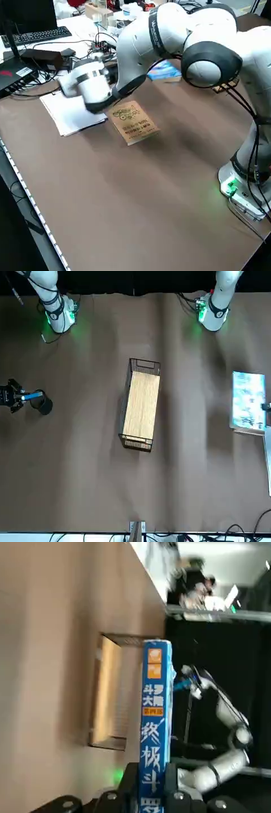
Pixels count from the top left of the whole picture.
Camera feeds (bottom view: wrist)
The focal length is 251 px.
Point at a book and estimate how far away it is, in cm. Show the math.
Pixel: (155, 742)
Endpoints: (139, 742), (169, 743)
Size in pixels = √((169 - 139)² + (743 - 742)²) = 30 px
Physical size ≈ 1.6 cm
Depth = focal length · physical size / size in pixels = 251 · 1.6 / 30 = 13.4 cm
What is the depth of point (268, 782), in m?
1.859
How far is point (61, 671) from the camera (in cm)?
48.0
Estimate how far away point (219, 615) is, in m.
1.788
